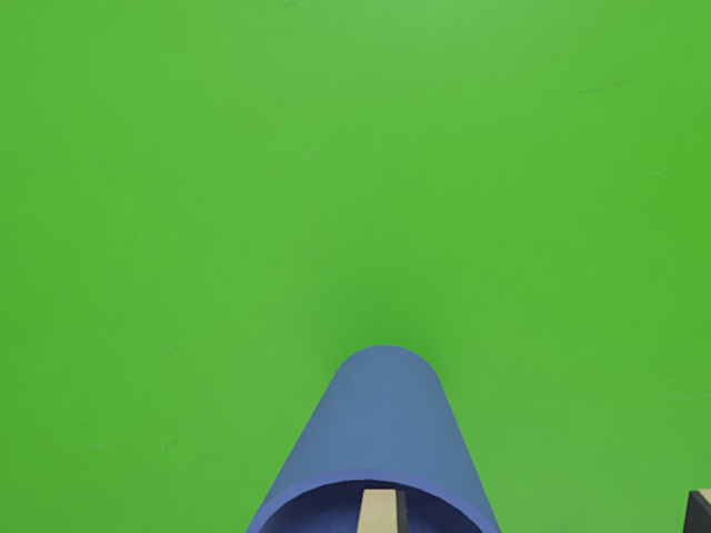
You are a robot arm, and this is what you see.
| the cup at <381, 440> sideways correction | Left: 4.1 centimetres. |
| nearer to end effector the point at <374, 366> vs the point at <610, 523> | The point at <374, 366>. |
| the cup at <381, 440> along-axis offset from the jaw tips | 1.1 centimetres. |
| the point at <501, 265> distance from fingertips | 10.5 centimetres. |
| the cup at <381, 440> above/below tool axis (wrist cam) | Up: 1.6 centimetres. |
